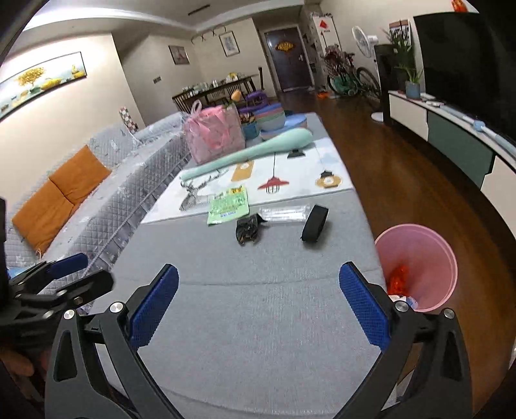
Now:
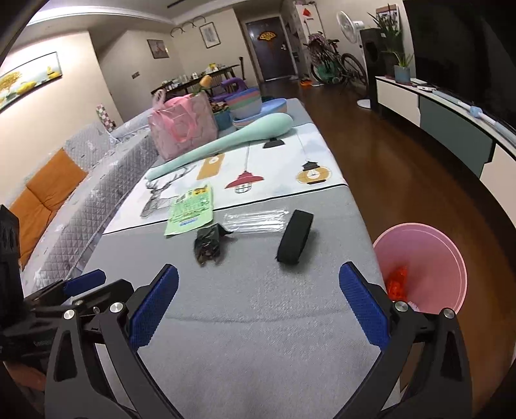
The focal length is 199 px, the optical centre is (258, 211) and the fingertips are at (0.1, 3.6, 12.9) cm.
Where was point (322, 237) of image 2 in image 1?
[334, 226]
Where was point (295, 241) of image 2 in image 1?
[314, 226]
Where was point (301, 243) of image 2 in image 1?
[319, 227]
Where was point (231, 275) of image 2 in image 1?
[266, 251]
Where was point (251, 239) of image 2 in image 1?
[281, 226]
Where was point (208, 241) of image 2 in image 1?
[248, 226]
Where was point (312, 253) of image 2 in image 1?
[327, 237]
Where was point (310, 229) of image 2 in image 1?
[326, 219]
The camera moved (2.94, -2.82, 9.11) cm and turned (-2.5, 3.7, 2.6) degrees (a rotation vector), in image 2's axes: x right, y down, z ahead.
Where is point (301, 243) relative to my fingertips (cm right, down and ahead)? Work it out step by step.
Same point in image 1: (319, 227)
Lens distortion: small
Corrected for the turn = (319, 227) rotated by (2.5, -3.7, -2.6) degrees = (306, 216)
Parallax in y = 216 - 243 = -27 px
Pixels from centre = 216 - 211 = 5 px
Depth = (focal length * move down - pixels from centre * move ahead) / parallax = (199 * (-2.82) - 5 * 9.11) / (-27) = (-561.18 - 45.55) / (-27) = -606.73 / (-27) = 22.5 cm
Right of the camera ≈ 5.0 cm
Down from the camera ≈ 3.7 cm
Offset = (right, down, depth) - fingertips = (5.0, 3.7, 22.5) - (0.1, 3.6, 12.9) = (4.9, 0.1, 9.6) cm
Would the fingertips close on that exact spot? no
